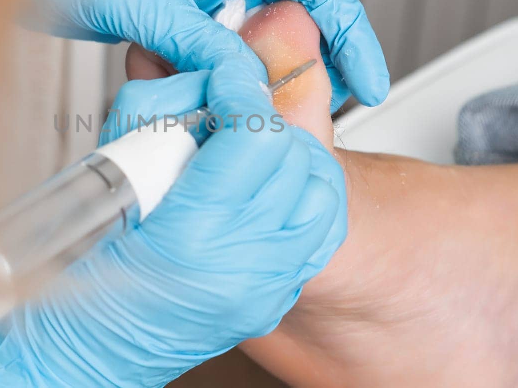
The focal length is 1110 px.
From the lens, the drill bit is about 18 inches away.
